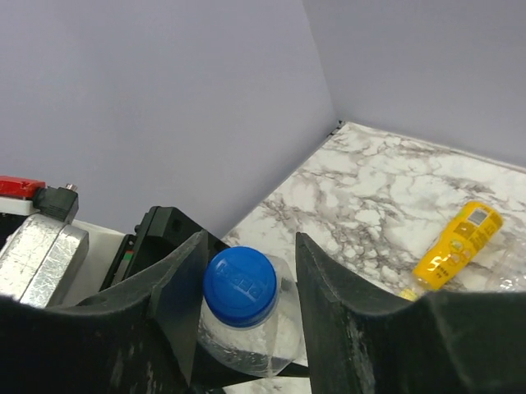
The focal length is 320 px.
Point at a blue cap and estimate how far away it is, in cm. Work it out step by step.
Location: (240, 286)
Endpoints: (240, 246), (240, 327)
Apparent size = 327 - 246 = 81 px
Physical size ≈ 3.0 cm
Distance from the camera = focal length × physical size / apparent size = 320 × 3.0 / 81 = 11.9 cm
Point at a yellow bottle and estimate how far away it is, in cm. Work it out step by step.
Location: (470, 230)
Endpoints: (420, 285), (490, 208)
Apparent size = √((490 - 420)² + (285 - 208)²) = 104 px
Physical size ≈ 17.9 cm
Distance from the camera = focal length × physical size / apparent size = 320 × 17.9 / 104 = 55.1 cm
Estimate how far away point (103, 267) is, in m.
0.179
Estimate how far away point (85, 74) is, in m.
0.549
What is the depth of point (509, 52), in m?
0.532
